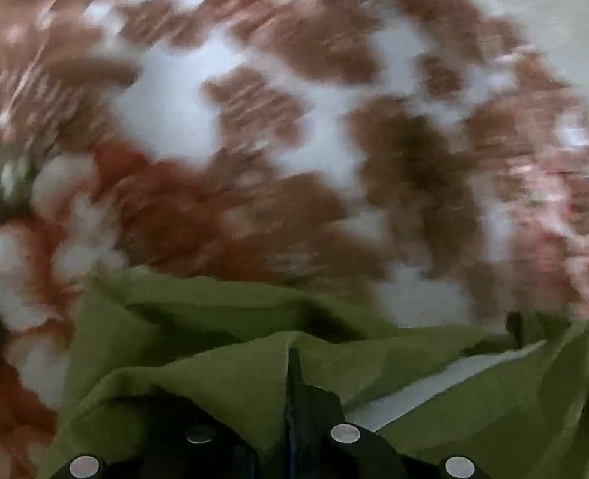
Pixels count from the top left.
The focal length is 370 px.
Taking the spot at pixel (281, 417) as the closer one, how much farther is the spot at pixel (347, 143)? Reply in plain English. Compared with the spot at pixel (281, 417), the spot at pixel (347, 143) is farther from the lens by 0.222 m.
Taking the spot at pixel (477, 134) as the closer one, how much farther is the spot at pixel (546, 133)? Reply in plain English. Compared with the spot at pixel (477, 134), the spot at pixel (546, 133) is farther from the lens by 0.082 m.
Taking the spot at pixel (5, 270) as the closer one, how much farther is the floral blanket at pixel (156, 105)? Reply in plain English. Compared with the spot at pixel (5, 270), the floral blanket at pixel (156, 105) is farther from the lens by 0.075 m.
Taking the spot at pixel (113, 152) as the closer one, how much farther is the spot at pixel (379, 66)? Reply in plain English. Compared with the spot at pixel (113, 152), the spot at pixel (379, 66) is farther from the lens by 0.158 m.
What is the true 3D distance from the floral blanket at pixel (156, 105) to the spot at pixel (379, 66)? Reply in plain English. Between the floral blanket at pixel (156, 105) and the spot at pixel (379, 66), the distance is 0.251 m.
